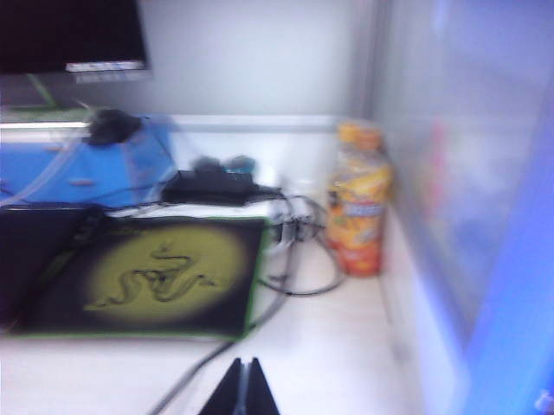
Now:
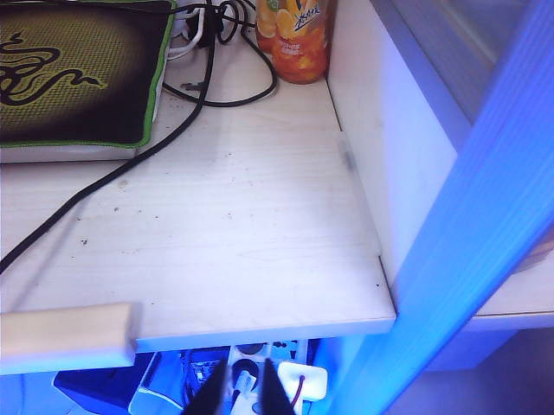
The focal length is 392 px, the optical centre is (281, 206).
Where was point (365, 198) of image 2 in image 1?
[411, 389]
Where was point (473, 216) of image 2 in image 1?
out of view
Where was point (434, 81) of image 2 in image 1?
[446, 323]
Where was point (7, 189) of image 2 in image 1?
[144, 360]
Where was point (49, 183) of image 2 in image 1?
[173, 357]
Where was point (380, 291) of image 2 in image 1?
out of view
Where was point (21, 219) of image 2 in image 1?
[152, 385]
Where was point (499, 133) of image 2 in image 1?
[479, 378]
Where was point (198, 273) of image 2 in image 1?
out of view
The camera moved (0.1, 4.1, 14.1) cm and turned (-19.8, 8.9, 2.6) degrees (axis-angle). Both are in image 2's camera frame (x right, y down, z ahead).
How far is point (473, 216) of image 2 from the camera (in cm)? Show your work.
In image 1: out of view, so can't triangulate
Estimated depth ≈ 18.8 cm
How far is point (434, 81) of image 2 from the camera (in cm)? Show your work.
In image 1: (446, 323)
Lens distortion: small
With the camera's turn undone = (446, 323) rotated by (19.8, -8.9, -2.6) degrees = (375, 176)
Shift in y = 176 - 81 = 95 px
Pixels from centre = 176 - 206 = -30 px
Depth = (focal length * move down - pixels from centre * move ahead) / shift = (392 * 4.1 - (-30) * 14.1) / 95 = (1607.2 - (-423)) / 95 = 2030.2 / 95 = 21.4 cm
